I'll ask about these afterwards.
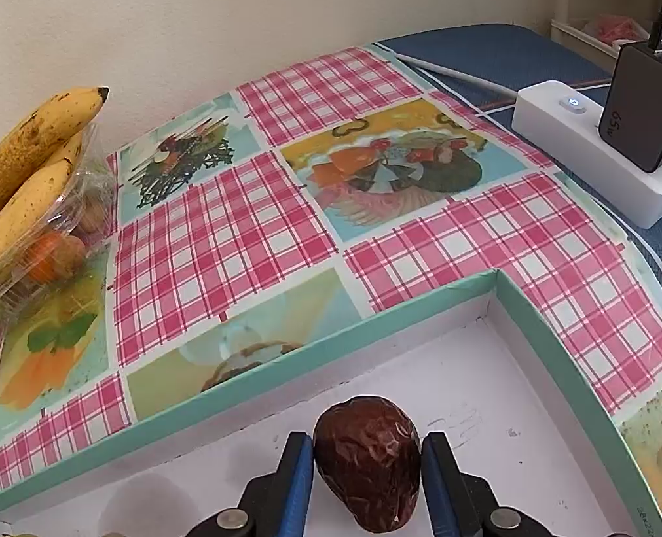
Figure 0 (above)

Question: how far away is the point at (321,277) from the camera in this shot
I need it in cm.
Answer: Estimated at 18 cm.

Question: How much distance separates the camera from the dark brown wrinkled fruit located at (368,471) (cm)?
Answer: Around 10 cm.

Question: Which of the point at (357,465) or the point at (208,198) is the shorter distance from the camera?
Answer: The point at (357,465) is in front.

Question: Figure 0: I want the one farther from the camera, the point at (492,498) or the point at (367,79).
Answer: It's the point at (367,79).

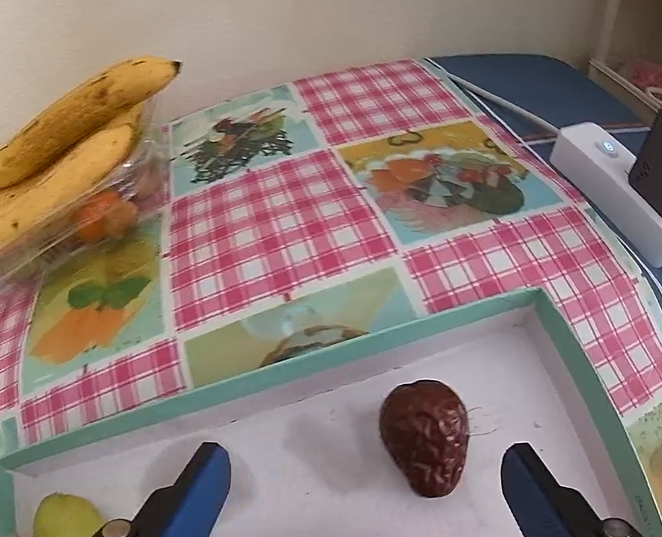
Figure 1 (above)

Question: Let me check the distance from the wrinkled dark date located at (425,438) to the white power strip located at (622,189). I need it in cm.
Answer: Around 21 cm, point to point.

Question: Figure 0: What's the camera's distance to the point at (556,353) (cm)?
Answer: It's 12 cm away.

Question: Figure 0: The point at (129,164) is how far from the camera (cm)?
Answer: I'd estimate 31 cm.

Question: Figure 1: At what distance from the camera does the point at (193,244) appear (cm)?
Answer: I'd estimate 24 cm.

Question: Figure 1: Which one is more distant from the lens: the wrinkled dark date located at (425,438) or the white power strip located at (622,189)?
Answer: The white power strip lies farther out.

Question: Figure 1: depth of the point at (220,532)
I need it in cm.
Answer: 14 cm or so.

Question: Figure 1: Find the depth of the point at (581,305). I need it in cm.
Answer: Roughly 18 cm.

